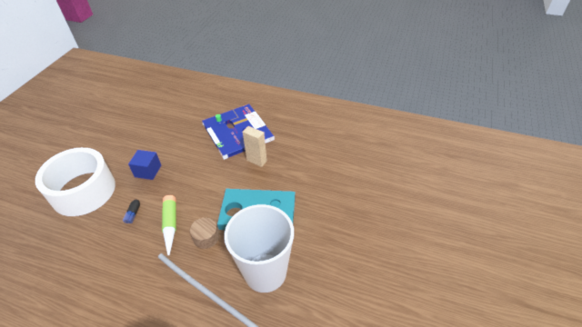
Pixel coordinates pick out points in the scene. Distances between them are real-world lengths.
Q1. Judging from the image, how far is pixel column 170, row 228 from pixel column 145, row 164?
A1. 11.8cm

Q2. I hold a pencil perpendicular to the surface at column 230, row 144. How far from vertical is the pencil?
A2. 0°

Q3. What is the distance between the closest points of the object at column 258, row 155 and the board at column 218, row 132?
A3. 1.4cm

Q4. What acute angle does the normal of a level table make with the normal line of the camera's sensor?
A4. 43°

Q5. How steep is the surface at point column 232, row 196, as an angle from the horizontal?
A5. 0°

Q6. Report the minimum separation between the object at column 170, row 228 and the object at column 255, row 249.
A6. 9.9cm

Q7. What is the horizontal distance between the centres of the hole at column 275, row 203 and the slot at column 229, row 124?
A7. 19.6cm

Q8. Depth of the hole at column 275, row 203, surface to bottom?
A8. 0.4cm

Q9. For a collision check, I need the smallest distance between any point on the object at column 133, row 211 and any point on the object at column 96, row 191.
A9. 4.2cm

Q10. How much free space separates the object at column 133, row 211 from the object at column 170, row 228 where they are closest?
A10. 3.4cm

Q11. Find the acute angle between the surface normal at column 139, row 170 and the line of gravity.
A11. 89°

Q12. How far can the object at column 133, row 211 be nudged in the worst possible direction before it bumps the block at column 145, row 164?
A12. 4.6cm

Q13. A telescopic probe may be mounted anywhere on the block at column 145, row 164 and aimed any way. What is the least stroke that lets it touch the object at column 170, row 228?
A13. 5.4cm

